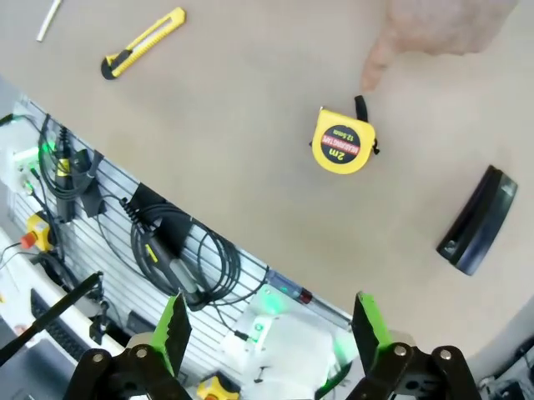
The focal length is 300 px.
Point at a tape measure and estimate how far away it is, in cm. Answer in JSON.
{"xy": [344, 142], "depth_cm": 28.6}
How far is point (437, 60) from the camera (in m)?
0.253
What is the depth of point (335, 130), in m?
0.284
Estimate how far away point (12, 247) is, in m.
0.695
